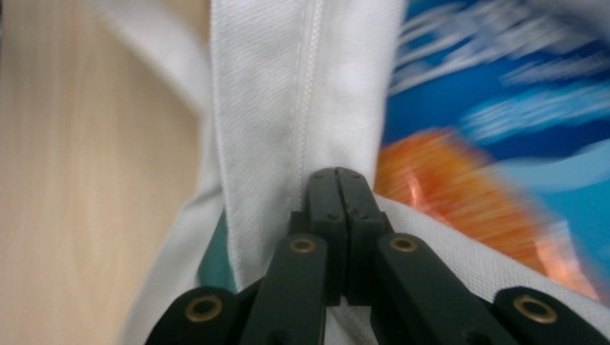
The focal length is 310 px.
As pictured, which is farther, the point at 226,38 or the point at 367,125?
the point at 367,125

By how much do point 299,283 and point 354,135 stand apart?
0.073 m

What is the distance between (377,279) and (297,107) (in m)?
0.059

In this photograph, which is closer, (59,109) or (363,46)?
(363,46)

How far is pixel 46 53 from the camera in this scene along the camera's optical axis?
0.781ft

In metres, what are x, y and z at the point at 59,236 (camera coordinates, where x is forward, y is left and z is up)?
(0.192, 0.152, -0.040)

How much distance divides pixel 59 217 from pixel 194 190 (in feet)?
0.286

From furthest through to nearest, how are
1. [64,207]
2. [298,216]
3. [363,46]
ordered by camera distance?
[64,207] → [363,46] → [298,216]

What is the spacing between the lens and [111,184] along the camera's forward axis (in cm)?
20.2

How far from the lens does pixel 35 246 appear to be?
19.1 centimetres

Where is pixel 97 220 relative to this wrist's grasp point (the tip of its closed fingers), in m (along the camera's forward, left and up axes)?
(0.082, 0.139, -0.024)

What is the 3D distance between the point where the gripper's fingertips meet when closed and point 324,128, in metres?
0.022

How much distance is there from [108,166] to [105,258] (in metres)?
0.060

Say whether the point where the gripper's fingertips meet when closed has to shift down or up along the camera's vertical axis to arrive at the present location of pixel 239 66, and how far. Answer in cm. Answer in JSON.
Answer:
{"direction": "up", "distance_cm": 3.9}

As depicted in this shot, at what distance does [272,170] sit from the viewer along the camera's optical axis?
10.8 centimetres

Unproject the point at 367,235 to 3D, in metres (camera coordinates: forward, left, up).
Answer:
(0.078, -0.016, -0.016)

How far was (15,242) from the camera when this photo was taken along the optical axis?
192 millimetres

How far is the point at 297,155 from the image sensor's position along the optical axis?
10.9 cm

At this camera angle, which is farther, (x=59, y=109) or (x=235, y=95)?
(x=59, y=109)

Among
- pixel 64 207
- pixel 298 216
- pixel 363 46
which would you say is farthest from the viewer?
pixel 64 207

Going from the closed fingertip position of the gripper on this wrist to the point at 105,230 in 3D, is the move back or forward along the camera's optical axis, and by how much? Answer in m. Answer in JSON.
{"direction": "forward", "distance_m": 0.080}

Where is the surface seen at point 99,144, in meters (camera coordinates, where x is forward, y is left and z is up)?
(0.212, 0.139, 0.019)

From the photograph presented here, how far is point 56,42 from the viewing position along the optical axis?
0.241m

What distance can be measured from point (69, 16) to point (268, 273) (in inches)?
11.76

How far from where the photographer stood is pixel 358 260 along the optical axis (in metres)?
0.078

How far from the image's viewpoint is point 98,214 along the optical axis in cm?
19.6
